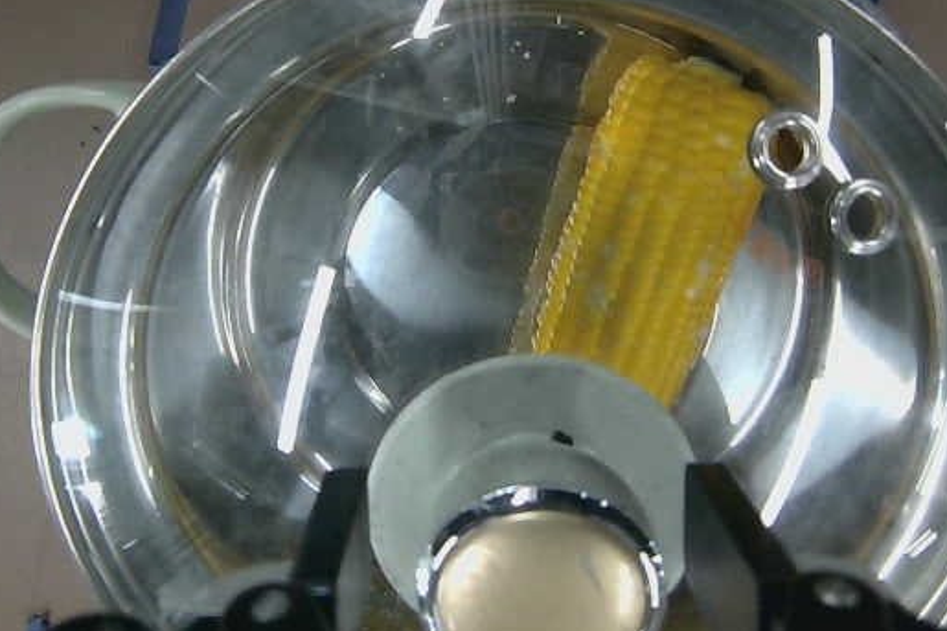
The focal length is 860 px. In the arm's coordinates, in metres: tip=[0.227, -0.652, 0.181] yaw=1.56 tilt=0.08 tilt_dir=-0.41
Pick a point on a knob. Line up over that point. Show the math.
Knob: at (543, 587)
Where the gripper would land: (524, 508)
Gap right in the image ≈ 0.003 m
Gap up in the image ≈ -0.008 m
Image right, in the arm's axes = (cos(yaw), sin(yaw)) = (cos(1.56), sin(1.56)) = (0.011, 1.000)
Image up, in the arm's axes = (-sin(yaw), cos(yaw)) = (-1.000, 0.011)
Move = gap right × image right + gap up × image up = 0.003 × (0.011, 1.000) + (-0.008) × (-1.000, 0.011) = (0.008, 0.003) m
New position = tip + move = (0.227, -0.652) + (0.008, 0.003) = (0.235, -0.649) m
Length of the move = √(0.008² + 0.003²) = 0.009 m
Lined up before the move (within 0.02 m)? 0.009 < 0.02, so yes
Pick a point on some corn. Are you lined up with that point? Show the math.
Corn: at (651, 236)
Where the gripper would land: (524, 508)
Gap right in the image ≈ 0.039 m
Gap up in the image ≈ 0.032 m
Image right, in the arm's axes = (cos(yaw), sin(yaw)) = (cos(1.56), sin(1.56)) = (0.011, 1.000)
Image up, in the arm's axes = (-sin(yaw), cos(yaw)) = (-1.000, 0.011)
Move = gap right × image right + gap up × image up = 0.039 × (0.011, 1.000) + 0.032 × (-1.000, 0.011) = (-0.032, 0.039) m
New position = tip + move = (0.227, -0.652) + (-0.032, 0.039) = (0.195, -0.613) m
Length of the move = √((-0.032)² + 0.039²) = 0.050 m
Lined up (within 0.02 m)? 0.050 ≥ 0.02, so no
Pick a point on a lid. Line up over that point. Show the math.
Lid: at (238, 311)
Where the gripper would land: (524, 508)
Gap right in the image ≈ -0.081 m
Gap up in the image ≈ 0.008 m
Image right, in the arm's axes = (cos(yaw), sin(yaw)) = (cos(1.56), sin(1.56)) = (0.011, 1.000)
Image up, in the arm's axes = (-sin(yaw), cos(yaw)) = (-1.000, 0.011)
Move = gap right × image right + gap up × image up = -0.081 × (0.011, 1.000) + 0.008 × (-1.000, 0.011) = (-0.009, -0.081) m
New position = tip + move = (0.227, -0.652) + (-0.009, -0.081) = (0.218, -0.733) m
Length of the move = √((-0.009)² + (-0.081)²) = 0.081 m
Lined up before the move (within 0.02 m)? 0.081 ≥ 0.02, so no
